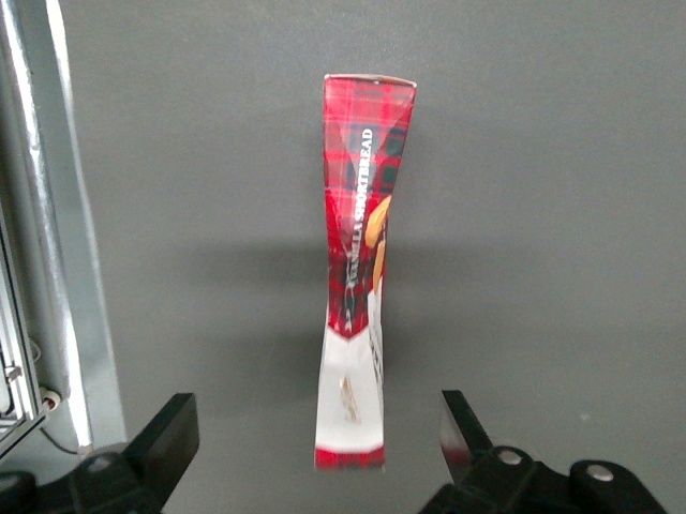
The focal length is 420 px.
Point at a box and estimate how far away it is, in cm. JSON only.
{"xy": [359, 214], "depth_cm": 18.8}
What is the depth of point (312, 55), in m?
0.27
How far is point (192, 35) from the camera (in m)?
0.27
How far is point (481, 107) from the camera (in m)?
0.28
